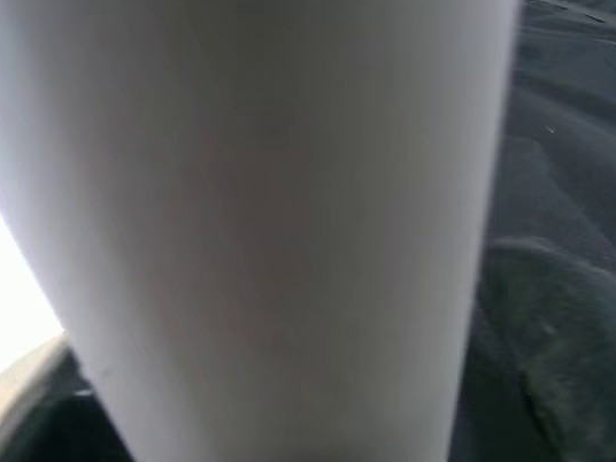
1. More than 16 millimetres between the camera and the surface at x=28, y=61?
Yes.
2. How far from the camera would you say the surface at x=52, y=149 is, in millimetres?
Roughly 44 millimetres.
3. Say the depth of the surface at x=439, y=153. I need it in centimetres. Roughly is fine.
Roughly 5 centimetres.
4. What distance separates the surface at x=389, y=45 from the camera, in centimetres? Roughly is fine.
Roughly 4 centimetres.
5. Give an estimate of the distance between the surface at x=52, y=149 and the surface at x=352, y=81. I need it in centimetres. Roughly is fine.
Roughly 3 centimetres.
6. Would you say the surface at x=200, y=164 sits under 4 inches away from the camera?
Yes.
